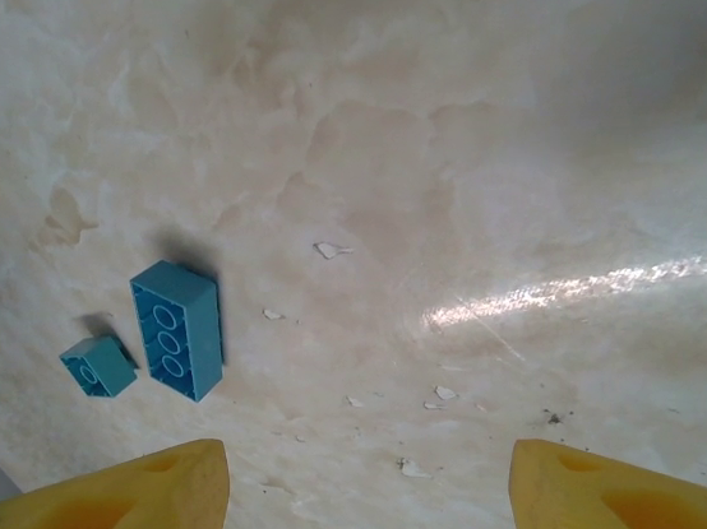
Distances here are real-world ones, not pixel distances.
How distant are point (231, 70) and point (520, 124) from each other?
96 mm

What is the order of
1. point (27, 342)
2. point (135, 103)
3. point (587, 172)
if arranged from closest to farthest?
point (587, 172) < point (135, 103) < point (27, 342)

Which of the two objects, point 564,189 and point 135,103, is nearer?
point 564,189

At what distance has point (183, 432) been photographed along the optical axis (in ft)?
1.081

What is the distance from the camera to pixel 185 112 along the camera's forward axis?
0.618ft

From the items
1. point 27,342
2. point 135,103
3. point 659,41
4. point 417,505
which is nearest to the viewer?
point 659,41

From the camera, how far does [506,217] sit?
0.148 meters

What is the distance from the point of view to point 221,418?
29.4 centimetres

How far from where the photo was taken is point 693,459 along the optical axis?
0.518ft

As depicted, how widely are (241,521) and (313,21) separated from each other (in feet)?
1.115

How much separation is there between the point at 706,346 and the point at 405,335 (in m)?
0.096

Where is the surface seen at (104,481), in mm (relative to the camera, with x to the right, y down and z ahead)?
(-37, 32, 74)

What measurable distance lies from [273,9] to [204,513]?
0.136 m

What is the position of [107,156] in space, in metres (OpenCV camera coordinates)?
(-0.108, -0.048, 0.223)

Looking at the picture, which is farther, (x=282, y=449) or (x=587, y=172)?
(x=282, y=449)

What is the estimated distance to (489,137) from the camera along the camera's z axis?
13.9 centimetres

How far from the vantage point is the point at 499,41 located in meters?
0.126

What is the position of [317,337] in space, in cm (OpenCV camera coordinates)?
(-1.6, 3.1, 21.6)

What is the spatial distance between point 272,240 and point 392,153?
67 millimetres

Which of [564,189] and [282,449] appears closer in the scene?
[564,189]

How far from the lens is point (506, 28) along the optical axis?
124mm

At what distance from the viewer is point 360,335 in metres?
0.203

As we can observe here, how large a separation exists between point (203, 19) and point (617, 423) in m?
0.192
